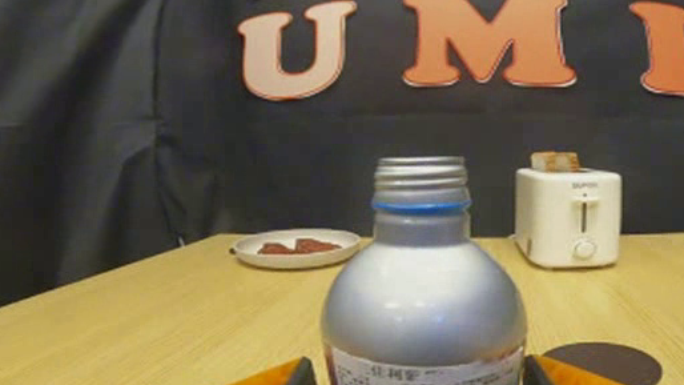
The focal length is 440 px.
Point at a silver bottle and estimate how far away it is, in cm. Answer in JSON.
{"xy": [423, 317], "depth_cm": 12.3}
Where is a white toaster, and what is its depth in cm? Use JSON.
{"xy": [567, 216], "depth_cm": 53.7}
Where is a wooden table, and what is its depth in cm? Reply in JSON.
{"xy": [76, 344], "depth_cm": 32.1}
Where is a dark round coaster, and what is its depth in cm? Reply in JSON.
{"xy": [608, 363], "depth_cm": 28.9}
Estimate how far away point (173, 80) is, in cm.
95.1
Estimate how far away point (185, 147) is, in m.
0.982
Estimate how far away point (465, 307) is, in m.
0.125
